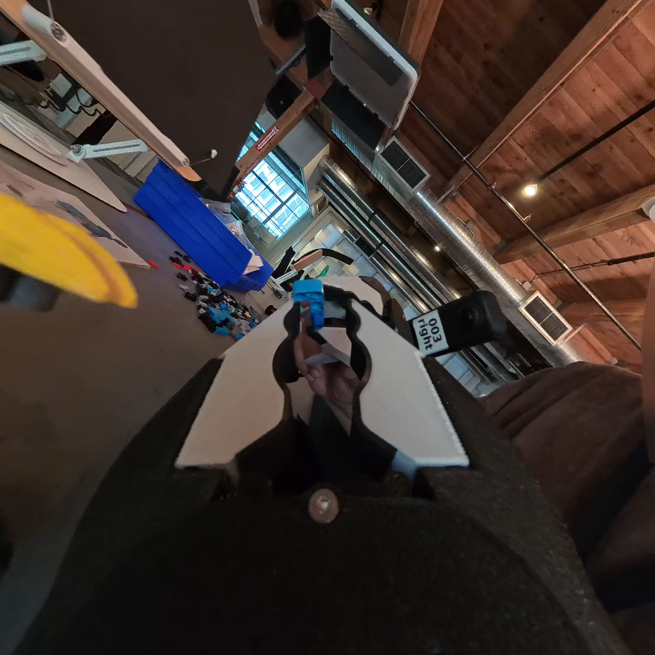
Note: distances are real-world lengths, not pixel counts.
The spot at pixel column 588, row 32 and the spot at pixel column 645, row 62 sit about 0.531 m from each other.
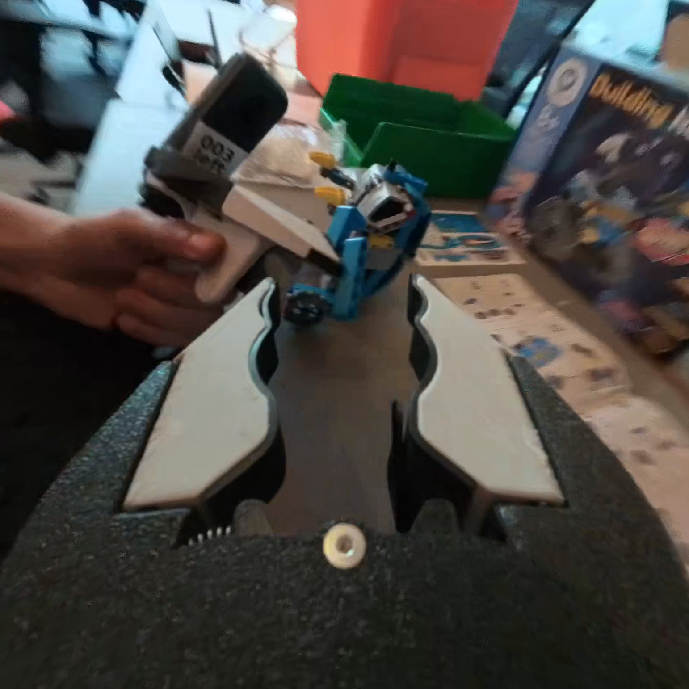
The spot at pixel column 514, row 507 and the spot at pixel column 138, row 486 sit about 0.065 m from each other.
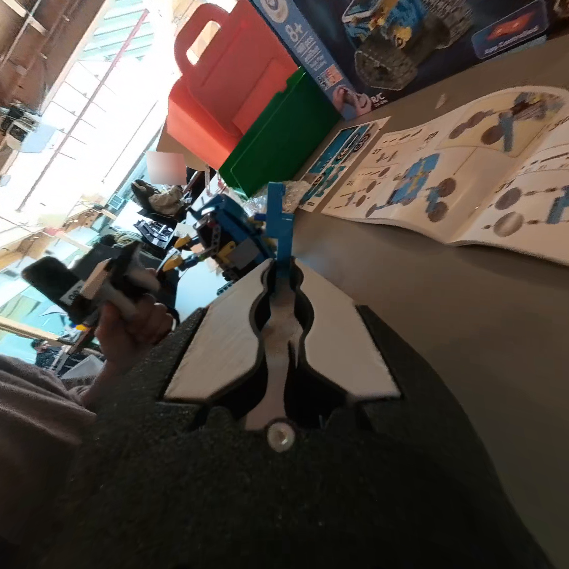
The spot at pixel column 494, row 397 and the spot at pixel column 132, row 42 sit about 6.827 m from each other.
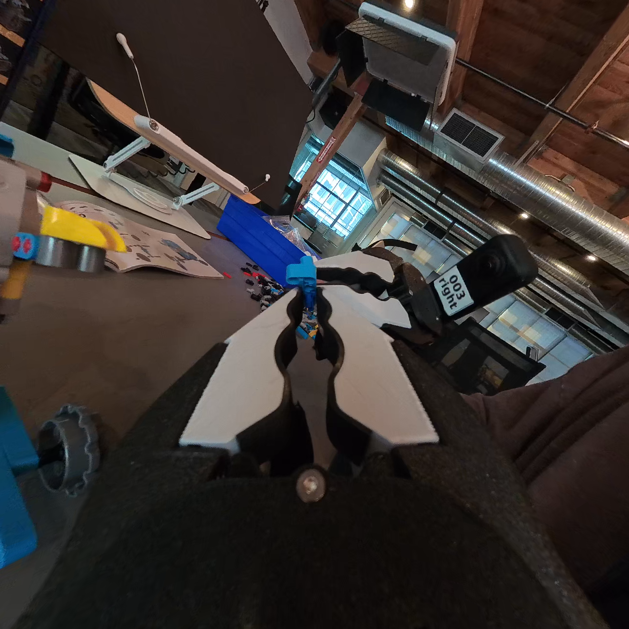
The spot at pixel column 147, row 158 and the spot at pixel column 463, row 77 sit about 3.678 m from each other.
